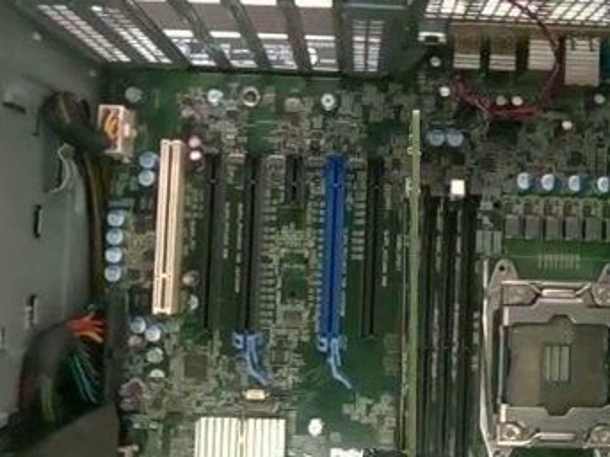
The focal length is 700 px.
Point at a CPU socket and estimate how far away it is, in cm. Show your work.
Pixel: (557, 381)
Edges: (558, 283), (558, 447)
Span in pixels = 447 - 283 = 164 px
Physical span ≈ 8.2 cm
Distance from the camera = focal length * physical span / span in pixels = 700 * 8.2 / 164 = 35.0 cm
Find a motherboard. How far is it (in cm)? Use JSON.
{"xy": [450, 262], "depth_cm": 35.6}
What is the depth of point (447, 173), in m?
0.358
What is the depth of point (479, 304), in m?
0.355
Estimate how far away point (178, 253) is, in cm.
34.9
